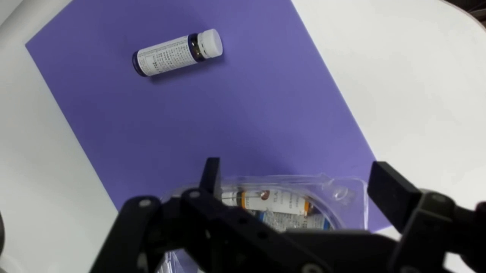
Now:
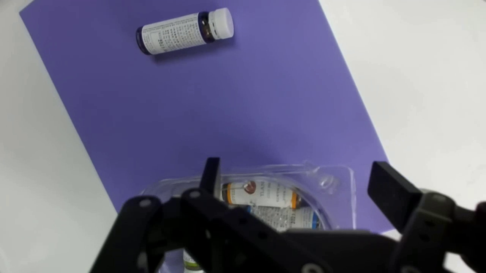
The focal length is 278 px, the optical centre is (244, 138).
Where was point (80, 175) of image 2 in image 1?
[89, 192]
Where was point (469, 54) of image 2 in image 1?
[443, 55]
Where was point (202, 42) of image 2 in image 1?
[194, 62]
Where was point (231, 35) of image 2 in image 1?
[219, 53]
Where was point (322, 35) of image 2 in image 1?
[305, 47]
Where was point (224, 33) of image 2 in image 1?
[213, 52]
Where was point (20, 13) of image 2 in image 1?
[26, 45]
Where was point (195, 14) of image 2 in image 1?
[185, 37]
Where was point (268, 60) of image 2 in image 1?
[256, 73]
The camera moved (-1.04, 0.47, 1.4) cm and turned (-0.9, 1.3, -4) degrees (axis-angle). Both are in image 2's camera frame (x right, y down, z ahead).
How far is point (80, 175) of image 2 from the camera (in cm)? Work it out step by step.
In image 1: (89, 192)
Lens distortion: small
Corrected for the turn = (89, 192) rotated by (0.9, -1.3, 4) degrees = (78, 177)
Disparity in x = 78 - 80 = -2 px, too small to triangulate
Depth by eye ≈ 30.1 cm
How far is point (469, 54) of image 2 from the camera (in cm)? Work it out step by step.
In image 1: (443, 55)
Lens distortion: small
Corrected for the turn = (443, 55) rotated by (0.9, -1.3, 4) degrees = (440, 65)
Disparity in x = 440 - 469 = -29 px
Pixels from centre = 440 - 244 = 196 px
Depth = (focal length · move right - pixels from centre · move ahead) / disparity = (278 · (-1.04) - 196 · 1.4) / (-29) = (-289.12 - 274.4) / (-29) = -563.52 / (-29) = 19.4 cm
